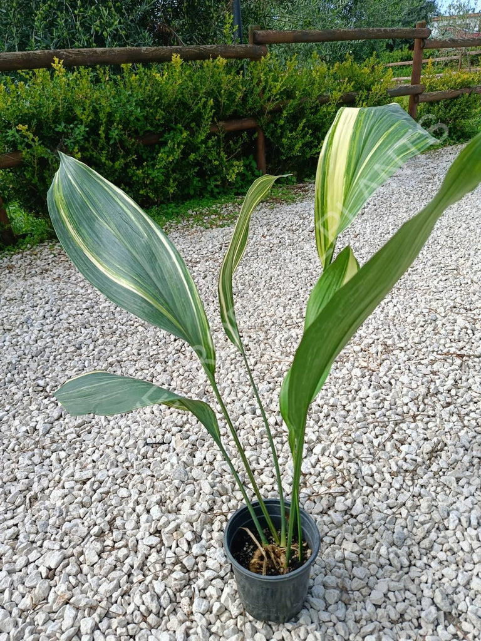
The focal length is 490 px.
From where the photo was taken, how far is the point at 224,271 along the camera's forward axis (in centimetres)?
79

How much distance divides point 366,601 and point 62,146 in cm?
288

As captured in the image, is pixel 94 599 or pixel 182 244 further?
pixel 182 244

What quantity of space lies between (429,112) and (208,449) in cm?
487

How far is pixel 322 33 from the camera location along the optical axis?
4000 mm

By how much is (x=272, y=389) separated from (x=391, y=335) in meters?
0.62

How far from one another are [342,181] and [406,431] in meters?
1.00

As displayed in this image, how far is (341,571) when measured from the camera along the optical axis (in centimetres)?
114

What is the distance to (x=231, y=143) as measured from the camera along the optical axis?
3600 millimetres

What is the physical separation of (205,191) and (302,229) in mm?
883

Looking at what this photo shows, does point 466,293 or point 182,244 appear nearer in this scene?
point 466,293

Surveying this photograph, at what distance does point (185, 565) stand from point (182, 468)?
1.05 ft

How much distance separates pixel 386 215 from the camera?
3.42 m

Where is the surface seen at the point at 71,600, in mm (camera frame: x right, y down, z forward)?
(-387, 643, 1114)

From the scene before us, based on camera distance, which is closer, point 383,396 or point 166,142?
point 383,396

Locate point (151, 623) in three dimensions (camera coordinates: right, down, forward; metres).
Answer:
(-0.19, 0.66, 1.06)

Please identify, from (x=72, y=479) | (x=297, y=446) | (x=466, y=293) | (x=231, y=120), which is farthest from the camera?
(x=231, y=120)

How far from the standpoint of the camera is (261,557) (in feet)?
3.42

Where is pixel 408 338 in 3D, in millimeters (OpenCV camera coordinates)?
(707, 75, 2041)

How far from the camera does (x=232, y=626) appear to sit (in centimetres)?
104

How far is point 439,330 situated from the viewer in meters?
2.09

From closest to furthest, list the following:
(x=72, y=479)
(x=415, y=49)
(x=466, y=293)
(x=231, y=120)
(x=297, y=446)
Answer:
(x=297, y=446) → (x=72, y=479) → (x=466, y=293) → (x=231, y=120) → (x=415, y=49)

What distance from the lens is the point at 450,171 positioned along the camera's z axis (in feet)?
1.27
